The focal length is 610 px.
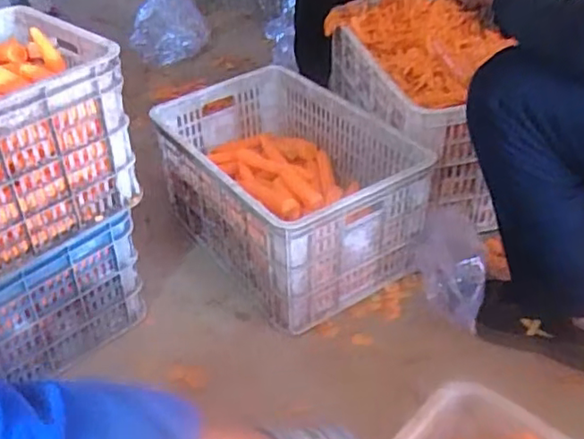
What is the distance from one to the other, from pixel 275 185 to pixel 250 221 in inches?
9.12

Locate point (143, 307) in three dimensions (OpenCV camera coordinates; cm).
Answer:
(-29.6, 17.4, 118.4)

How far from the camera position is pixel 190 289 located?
48.23 inches

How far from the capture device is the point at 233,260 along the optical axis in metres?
1.240

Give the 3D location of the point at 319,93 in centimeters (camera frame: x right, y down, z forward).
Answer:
(5.9, -28.4, 137.6)

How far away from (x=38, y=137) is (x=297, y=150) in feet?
2.164

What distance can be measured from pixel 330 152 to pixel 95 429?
1.055 metres

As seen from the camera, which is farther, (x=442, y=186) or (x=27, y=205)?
(x=442, y=186)

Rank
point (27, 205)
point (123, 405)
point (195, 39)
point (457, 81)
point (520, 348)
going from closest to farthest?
point (123, 405), point (27, 205), point (520, 348), point (457, 81), point (195, 39)

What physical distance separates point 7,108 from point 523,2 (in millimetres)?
754

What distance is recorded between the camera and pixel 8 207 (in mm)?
845

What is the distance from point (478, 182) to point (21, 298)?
89.6 cm

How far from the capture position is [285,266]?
1.049 metres

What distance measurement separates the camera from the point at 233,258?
1238 mm

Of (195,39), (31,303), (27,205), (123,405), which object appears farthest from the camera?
(195,39)

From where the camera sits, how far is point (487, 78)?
35.71 inches

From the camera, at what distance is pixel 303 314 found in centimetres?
113.4

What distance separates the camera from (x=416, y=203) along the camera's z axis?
1162mm

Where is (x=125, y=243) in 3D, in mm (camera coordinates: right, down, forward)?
(-294, 42, 1045)

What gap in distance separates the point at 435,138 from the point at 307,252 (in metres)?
0.350

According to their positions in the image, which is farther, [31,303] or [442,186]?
[442,186]

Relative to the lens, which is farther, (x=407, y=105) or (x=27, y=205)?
(x=407, y=105)

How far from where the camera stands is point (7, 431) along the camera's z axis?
0.383 meters
